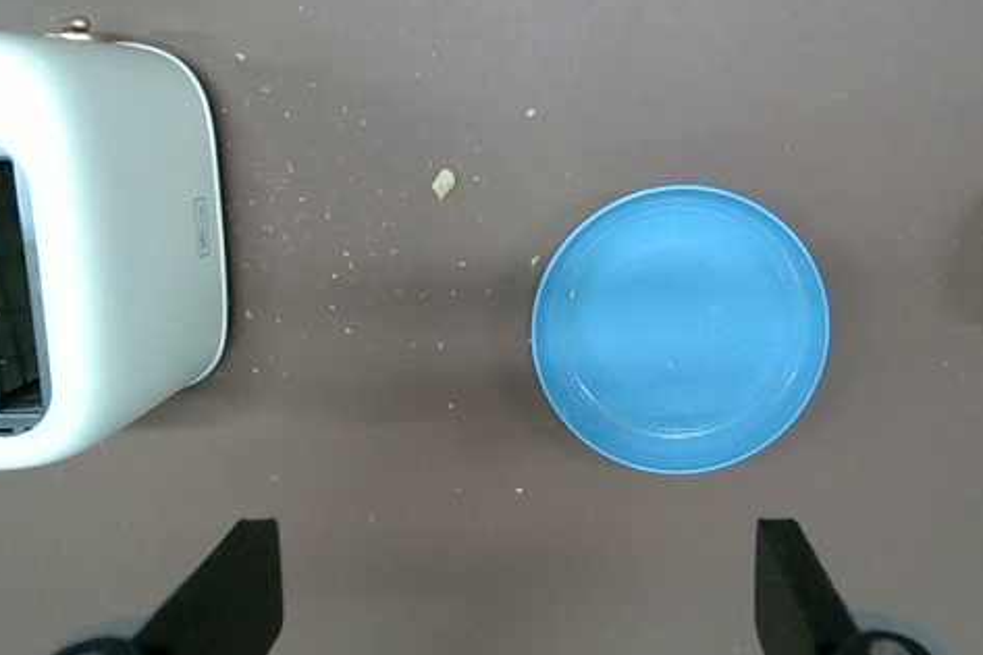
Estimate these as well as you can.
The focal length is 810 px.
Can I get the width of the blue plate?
approximately 8 inches

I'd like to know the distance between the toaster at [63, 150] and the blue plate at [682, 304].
approximately 15 inches

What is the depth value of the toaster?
approximately 15 inches

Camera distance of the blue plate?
approximately 22 inches

